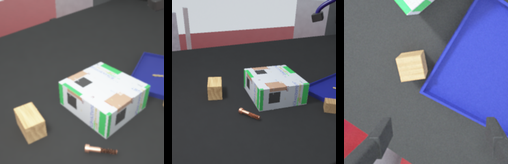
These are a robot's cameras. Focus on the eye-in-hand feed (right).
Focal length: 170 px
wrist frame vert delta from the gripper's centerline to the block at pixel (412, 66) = Up by 0.7 cm
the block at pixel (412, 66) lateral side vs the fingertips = Left
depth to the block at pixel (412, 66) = 25.3 cm
